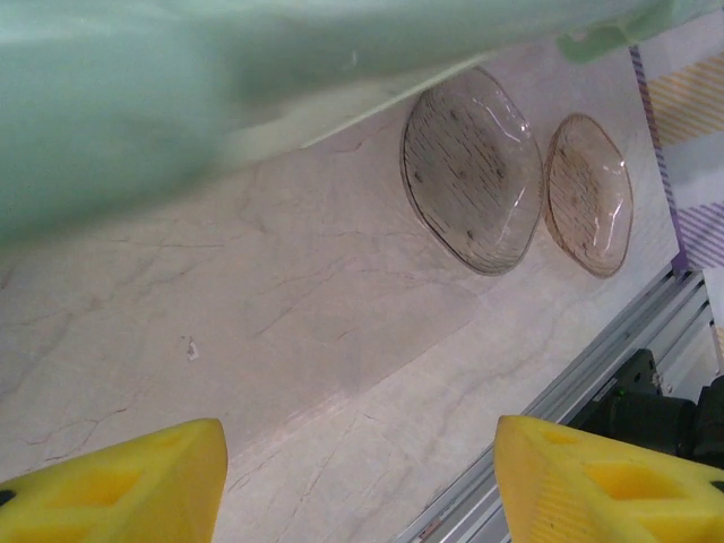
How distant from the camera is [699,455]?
330mm

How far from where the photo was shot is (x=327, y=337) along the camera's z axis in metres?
0.26

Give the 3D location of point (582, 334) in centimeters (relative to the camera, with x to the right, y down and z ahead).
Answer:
(21.4, 5.8, 41.7)

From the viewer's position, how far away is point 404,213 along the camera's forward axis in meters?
0.30

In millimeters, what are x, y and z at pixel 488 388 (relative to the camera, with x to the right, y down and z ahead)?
(100, 87, 334)

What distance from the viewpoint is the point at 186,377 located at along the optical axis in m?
0.21

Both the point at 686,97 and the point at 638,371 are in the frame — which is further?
the point at 686,97

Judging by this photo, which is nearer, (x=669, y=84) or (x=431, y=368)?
(x=431, y=368)

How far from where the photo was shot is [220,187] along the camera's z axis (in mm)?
227

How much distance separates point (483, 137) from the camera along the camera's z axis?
0.35m

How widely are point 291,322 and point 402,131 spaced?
15.3 centimetres

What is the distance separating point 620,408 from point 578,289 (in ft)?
0.38

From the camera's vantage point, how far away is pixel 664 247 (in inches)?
21.42

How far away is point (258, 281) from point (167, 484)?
0.17m

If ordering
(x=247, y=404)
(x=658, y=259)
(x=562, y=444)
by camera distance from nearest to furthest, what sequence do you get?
(x=562, y=444) → (x=247, y=404) → (x=658, y=259)

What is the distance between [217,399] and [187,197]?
101mm

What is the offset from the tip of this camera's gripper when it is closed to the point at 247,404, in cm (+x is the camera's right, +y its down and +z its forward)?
(-5.6, 3.2, 13.4)

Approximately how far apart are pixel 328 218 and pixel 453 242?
106 millimetres

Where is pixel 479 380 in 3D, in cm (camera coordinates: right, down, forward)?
(9.2, 8.0, 32.9)

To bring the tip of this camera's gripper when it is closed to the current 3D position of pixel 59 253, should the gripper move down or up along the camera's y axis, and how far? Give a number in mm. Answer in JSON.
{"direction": "up", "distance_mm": 43}

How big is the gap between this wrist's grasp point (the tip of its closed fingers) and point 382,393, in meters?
0.19

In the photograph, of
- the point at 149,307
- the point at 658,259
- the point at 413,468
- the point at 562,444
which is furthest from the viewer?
the point at 658,259

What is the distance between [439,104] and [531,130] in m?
0.11

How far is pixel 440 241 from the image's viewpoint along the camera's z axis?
0.32 m

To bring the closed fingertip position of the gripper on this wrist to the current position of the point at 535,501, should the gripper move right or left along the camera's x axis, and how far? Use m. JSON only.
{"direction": "right", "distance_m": 0.030}

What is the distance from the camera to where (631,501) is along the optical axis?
0.06 m
